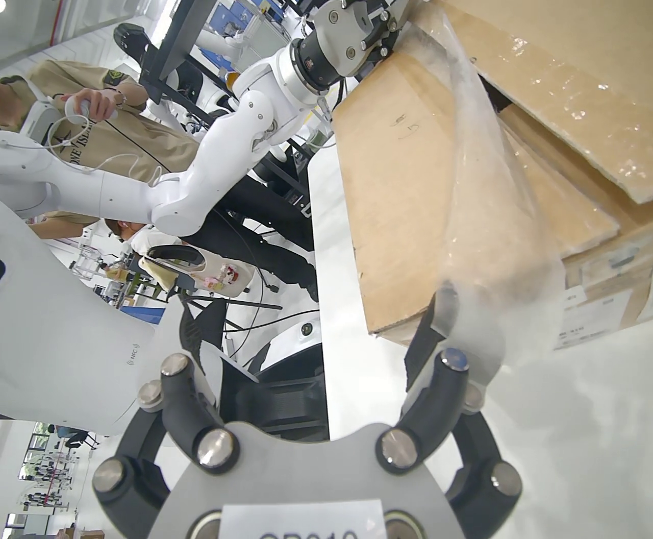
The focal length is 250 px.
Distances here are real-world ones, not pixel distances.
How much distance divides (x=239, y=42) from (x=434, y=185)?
1573 mm

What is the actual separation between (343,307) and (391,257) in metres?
0.249

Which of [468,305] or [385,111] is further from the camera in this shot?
[385,111]

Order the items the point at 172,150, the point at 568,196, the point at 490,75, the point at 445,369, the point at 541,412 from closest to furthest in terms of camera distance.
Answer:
the point at 445,369 → the point at 568,196 → the point at 490,75 → the point at 541,412 → the point at 172,150

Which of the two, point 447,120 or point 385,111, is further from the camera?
point 385,111

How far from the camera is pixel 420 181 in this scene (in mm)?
162

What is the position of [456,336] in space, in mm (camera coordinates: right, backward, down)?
(43, -78, 22)

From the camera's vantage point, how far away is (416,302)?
0.136 m

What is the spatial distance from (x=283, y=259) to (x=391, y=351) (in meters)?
0.953

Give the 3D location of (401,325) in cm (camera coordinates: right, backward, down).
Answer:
(4.7, -14.4, 3.4)

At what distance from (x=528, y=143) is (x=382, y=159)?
0.098m

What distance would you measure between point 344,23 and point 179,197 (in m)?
0.389

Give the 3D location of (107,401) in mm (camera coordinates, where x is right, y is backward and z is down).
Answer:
(-343, -371, 213)

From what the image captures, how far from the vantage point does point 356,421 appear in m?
0.306

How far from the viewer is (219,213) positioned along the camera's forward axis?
3.008 feet

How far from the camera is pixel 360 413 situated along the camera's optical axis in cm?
30.6

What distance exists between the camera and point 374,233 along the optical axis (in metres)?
0.175

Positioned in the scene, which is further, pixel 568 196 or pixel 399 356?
pixel 399 356

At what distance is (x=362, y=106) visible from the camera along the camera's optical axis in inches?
9.59

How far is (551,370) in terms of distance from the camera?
195mm

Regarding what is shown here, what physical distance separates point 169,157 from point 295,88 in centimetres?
68.0

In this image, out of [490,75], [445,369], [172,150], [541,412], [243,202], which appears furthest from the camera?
[243,202]

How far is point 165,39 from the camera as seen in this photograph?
544mm
